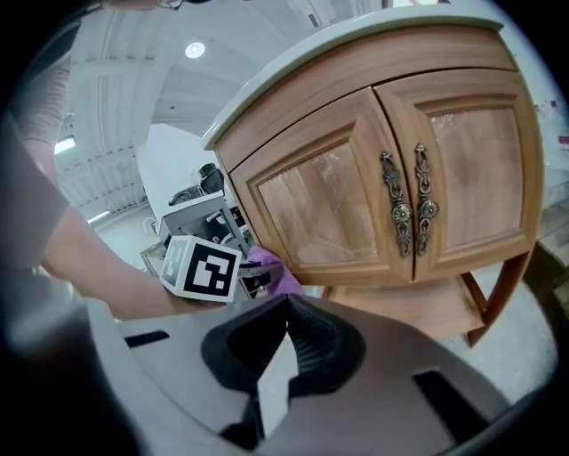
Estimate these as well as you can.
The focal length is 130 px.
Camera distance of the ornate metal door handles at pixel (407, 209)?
13.3 centimetres
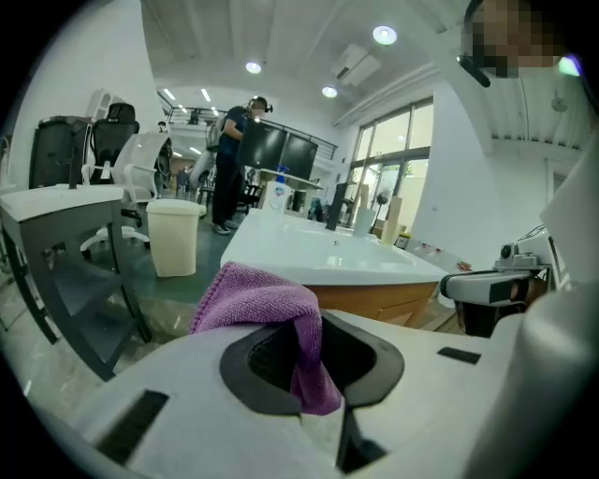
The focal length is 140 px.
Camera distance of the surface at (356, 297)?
22.8 centimetres
